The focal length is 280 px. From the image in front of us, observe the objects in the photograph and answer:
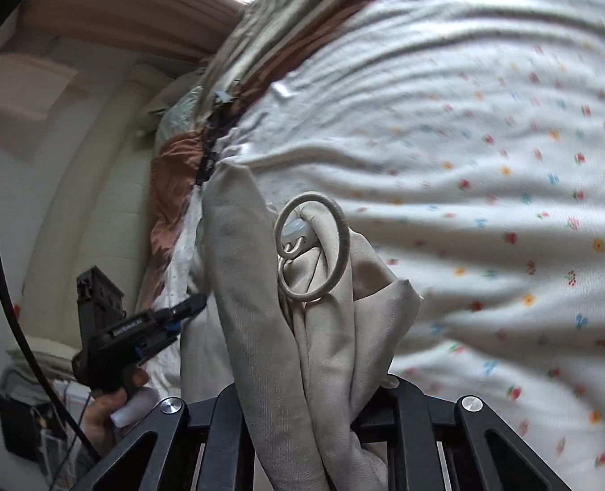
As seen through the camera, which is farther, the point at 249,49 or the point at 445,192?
the point at 249,49

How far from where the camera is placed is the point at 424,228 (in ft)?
0.565

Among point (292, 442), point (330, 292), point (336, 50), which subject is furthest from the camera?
point (336, 50)

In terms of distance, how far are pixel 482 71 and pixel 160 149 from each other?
1178mm

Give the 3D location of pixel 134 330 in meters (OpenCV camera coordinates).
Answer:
(-0.162, 0.078, 0.218)

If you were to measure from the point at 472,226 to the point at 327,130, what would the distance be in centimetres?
23.9

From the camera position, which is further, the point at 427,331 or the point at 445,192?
the point at 445,192

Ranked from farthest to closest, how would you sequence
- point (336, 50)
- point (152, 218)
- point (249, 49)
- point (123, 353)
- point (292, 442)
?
point (152, 218)
point (249, 49)
point (336, 50)
point (123, 353)
point (292, 442)

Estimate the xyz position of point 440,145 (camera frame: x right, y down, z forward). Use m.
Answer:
(0.106, -0.079, 0.185)

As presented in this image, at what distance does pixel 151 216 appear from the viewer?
1212 millimetres

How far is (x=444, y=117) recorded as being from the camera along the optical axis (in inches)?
7.45

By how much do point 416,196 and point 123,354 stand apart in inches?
12.09

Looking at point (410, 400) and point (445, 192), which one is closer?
point (410, 400)

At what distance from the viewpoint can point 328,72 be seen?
40.0cm

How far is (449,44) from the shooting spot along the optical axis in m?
0.206

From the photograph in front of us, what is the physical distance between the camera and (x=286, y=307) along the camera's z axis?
86 millimetres

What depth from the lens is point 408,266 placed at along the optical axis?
174 mm

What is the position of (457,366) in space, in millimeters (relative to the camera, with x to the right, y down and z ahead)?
(82, 64, 120)

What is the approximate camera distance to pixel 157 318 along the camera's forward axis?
24.2cm

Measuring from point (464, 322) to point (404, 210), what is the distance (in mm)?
93

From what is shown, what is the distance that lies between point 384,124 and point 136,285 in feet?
4.098

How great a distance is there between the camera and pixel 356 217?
227 millimetres

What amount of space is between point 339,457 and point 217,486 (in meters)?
0.037
